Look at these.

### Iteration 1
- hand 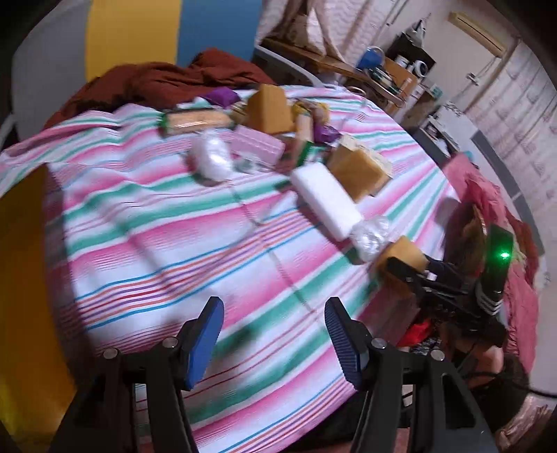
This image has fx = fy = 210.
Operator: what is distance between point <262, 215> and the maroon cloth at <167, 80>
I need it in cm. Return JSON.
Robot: {"value_cm": 30}
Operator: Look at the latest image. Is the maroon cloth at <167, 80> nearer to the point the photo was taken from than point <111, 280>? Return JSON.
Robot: {"value": false}

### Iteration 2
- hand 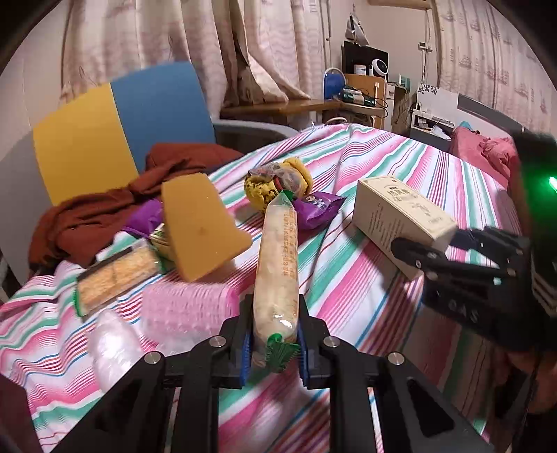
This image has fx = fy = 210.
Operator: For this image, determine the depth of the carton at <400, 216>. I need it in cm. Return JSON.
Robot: {"value_cm": 15}
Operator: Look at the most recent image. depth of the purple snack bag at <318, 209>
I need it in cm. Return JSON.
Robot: {"value_cm": 19}
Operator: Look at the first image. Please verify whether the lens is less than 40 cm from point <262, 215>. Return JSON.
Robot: {"value": true}
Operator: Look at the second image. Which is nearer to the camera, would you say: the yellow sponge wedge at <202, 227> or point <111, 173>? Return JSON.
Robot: {"value": "yellow sponge wedge at <202, 227>"}
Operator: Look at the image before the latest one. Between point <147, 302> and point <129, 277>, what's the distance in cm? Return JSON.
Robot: {"value_cm": 3}
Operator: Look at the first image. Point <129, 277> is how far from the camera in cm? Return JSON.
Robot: {"value_cm": 16}
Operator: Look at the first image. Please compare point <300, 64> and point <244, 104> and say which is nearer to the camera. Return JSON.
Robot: {"value": "point <244, 104>"}
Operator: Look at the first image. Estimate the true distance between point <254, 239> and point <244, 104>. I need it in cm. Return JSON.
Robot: {"value_cm": 23}
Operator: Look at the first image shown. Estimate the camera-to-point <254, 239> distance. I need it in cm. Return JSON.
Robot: {"value_cm": 21}
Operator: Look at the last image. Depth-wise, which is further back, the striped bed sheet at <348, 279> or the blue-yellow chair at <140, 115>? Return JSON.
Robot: {"value": "blue-yellow chair"}
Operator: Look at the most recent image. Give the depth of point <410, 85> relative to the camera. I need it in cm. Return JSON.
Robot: {"value_cm": 168}
